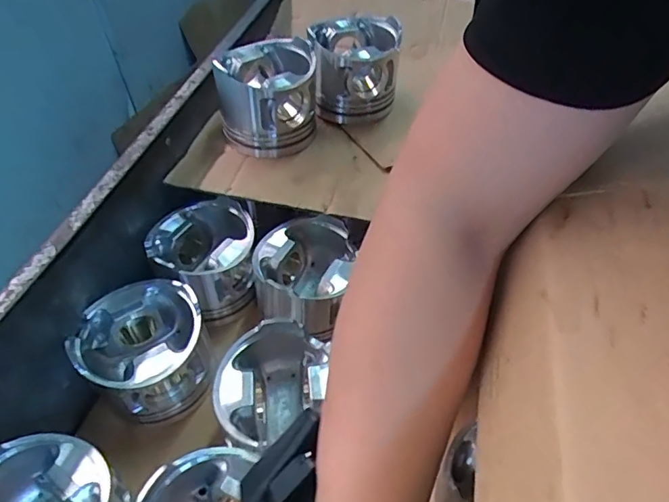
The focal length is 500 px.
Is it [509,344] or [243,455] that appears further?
[243,455]

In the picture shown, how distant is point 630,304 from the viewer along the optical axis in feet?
0.686

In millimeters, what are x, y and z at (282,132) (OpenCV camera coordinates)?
(-60, -137, 575)

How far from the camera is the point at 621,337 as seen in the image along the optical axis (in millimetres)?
201

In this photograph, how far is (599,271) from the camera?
22.6cm

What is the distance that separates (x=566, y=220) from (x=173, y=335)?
1.281 ft

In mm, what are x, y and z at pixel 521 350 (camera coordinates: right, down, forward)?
(87, 46, 234)

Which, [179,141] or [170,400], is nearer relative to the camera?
[170,400]

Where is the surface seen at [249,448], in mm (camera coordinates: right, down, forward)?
(-66, 152, 385)

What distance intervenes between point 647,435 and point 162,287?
0.421 meters

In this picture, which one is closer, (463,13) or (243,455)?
(243,455)

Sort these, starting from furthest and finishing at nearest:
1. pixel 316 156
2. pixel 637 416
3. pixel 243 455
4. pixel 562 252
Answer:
pixel 316 156 > pixel 243 455 > pixel 562 252 > pixel 637 416

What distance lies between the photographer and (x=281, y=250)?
1.714ft

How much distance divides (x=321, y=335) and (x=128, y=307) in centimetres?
19.4

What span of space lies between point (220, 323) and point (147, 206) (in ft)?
0.490

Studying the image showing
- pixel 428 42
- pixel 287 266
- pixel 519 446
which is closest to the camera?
pixel 519 446

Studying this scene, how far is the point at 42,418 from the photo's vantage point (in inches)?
17.49

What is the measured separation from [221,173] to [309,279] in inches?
6.08

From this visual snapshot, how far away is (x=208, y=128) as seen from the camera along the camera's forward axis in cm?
62.5

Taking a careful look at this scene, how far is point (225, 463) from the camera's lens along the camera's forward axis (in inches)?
14.88

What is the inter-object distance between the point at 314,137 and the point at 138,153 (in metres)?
0.202

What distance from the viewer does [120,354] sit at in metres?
0.484

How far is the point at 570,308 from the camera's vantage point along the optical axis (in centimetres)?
22.0
